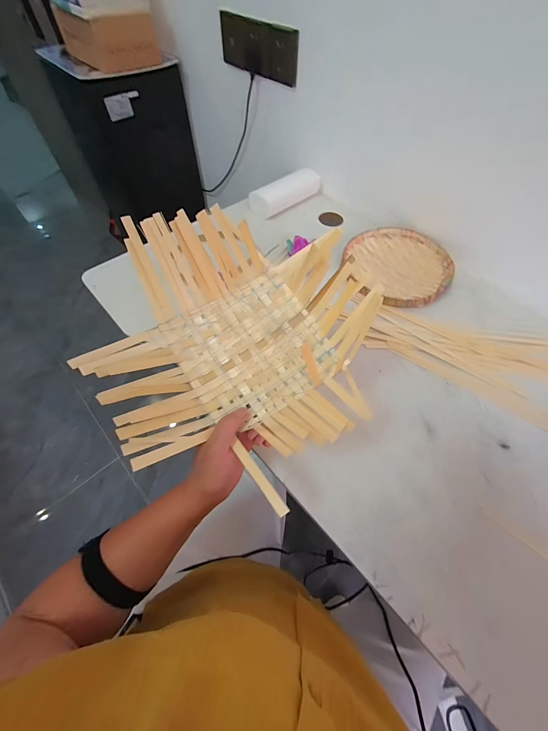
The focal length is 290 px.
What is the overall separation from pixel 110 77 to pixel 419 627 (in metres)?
1.292

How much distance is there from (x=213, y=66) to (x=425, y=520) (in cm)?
126.5

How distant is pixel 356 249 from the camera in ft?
2.008

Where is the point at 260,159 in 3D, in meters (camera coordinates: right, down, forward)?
(-0.042, -0.625, 0.868)

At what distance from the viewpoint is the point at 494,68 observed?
0.488 meters

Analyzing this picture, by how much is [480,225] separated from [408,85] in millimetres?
319

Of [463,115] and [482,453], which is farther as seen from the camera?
[463,115]

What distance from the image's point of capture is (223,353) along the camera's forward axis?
1.136 ft

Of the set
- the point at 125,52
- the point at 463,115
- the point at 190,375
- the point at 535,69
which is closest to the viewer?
the point at 190,375

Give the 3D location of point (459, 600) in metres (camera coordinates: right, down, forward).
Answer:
(0.206, 0.261, 0.317)

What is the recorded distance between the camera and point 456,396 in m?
0.444

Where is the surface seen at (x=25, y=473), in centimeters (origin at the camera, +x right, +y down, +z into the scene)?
(-91.5, 39.8, 105.2)

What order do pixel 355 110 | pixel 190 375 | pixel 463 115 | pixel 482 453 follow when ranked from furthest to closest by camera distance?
1. pixel 355 110
2. pixel 463 115
3. pixel 482 453
4. pixel 190 375

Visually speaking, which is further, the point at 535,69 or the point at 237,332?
the point at 535,69

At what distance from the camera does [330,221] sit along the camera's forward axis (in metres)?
0.687

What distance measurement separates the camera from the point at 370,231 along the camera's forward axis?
0.626 m

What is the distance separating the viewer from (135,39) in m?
0.744

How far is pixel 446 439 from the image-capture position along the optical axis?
1.334ft

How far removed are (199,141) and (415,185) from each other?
0.801 metres

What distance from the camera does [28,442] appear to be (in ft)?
3.628

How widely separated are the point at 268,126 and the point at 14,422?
4.629 ft

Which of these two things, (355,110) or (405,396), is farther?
(355,110)

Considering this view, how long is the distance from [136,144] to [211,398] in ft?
3.318
